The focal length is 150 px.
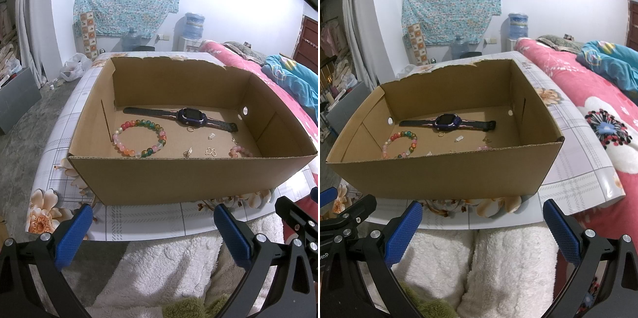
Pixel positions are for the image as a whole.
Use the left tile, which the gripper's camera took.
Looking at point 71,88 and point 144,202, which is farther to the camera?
point 71,88

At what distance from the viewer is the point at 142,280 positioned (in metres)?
0.159

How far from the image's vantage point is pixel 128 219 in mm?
177

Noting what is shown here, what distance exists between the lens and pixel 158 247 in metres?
0.180

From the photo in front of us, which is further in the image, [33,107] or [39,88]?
[39,88]

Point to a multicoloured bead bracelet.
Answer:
[138, 139]

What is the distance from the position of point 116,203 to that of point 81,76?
1714 mm

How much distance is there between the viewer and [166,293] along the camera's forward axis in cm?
14.8

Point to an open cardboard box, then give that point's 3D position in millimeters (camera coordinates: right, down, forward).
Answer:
[176, 180], at (15, 19, 128)

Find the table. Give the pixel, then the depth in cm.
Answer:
(146, 225), 17.5 cm

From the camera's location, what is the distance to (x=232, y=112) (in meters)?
0.323

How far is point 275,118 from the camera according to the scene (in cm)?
20.8

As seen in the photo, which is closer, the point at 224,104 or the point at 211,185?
the point at 211,185

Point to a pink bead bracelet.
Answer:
[239, 151]

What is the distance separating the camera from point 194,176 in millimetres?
121

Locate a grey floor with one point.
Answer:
(4, 151)

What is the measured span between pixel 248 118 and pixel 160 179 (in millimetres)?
286

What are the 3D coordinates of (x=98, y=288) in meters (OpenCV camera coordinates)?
(-0.256, 0.563, 0.430)

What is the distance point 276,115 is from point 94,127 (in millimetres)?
294

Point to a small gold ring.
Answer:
[190, 129]

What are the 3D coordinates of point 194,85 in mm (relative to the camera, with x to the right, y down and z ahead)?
(73, -150, 275)

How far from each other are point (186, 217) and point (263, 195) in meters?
0.148

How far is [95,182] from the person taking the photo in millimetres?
124
